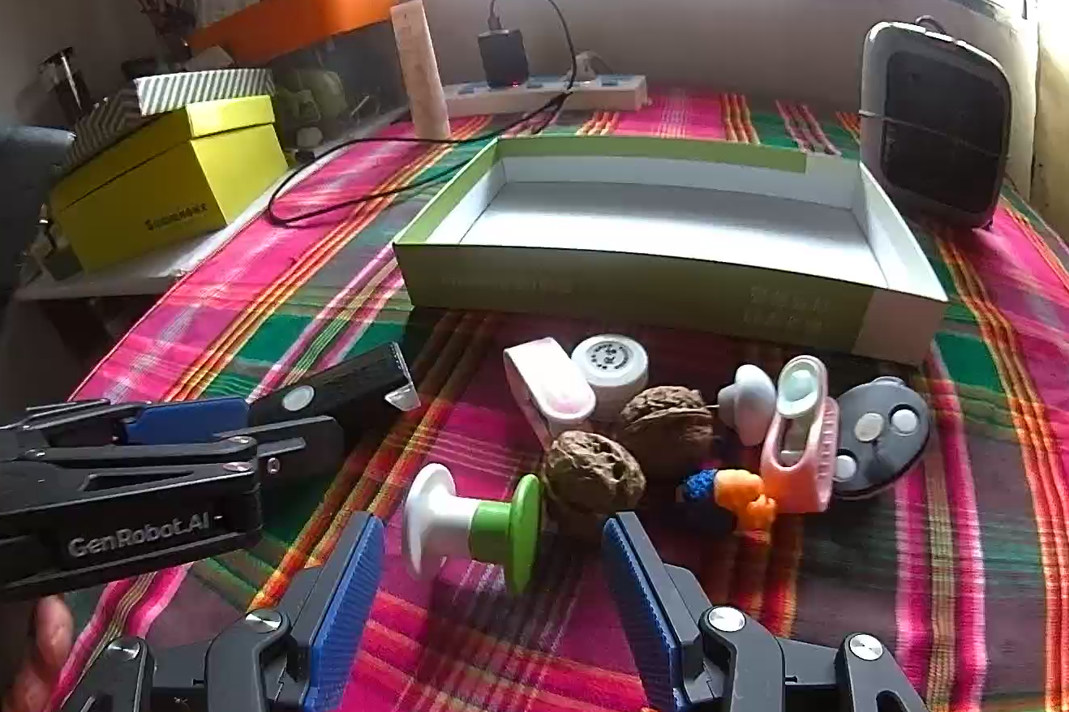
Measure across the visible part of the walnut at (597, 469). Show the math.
Physical size ~ 2.5 cm
Opposite edges: (552, 508), (623, 448)
Size in the image = sqrt((623 - 552)**2 + (508 - 448)**2) = 93 px
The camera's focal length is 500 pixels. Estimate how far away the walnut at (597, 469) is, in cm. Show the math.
Distance from the camera = focal length * physical size / size in the image = 500 * 2.5 / 93 = 13.4 cm
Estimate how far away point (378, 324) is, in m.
0.236
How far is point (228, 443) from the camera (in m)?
0.123
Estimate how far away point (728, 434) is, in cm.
15.2
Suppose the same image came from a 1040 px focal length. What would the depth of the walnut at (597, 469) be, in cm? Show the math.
Distance from the camera = focal length * physical size / size in the image = 1040 * 2.5 / 93 = 28.0 cm
